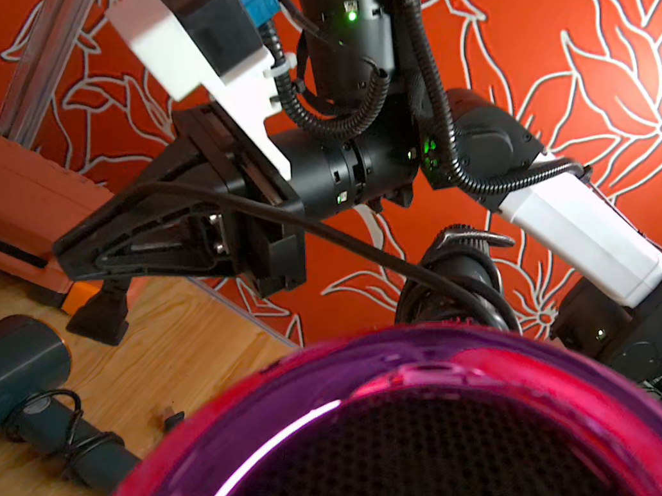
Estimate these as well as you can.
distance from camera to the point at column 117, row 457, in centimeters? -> About 43.5 cm
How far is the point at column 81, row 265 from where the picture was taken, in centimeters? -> About 25.7 cm
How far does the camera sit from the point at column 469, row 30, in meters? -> About 0.617 m
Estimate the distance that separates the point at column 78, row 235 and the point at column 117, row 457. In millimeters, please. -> About 264 mm
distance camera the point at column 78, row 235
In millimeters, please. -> About 253 mm
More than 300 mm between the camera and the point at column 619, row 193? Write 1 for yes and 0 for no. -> 1
